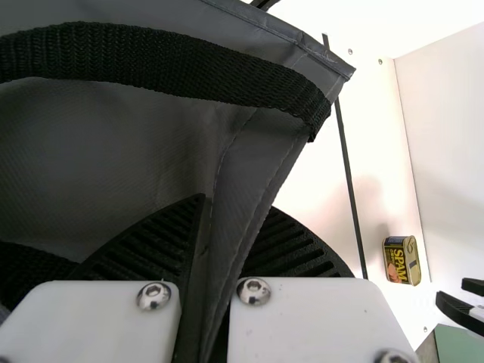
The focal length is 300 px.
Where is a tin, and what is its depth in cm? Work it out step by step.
Pixel: (401, 251)
Edges: (398, 236), (405, 284)
Size in the image = sqrt((405 - 398)^2 + (284 - 236)^2) = 49 px
Physical size ≈ 9.4 cm
Distance = focal length * physical size / size in the image = 300 * 9.4 / 49 = 57.6 cm
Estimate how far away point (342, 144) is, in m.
0.570
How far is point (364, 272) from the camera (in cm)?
56.9
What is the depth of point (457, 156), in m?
0.670
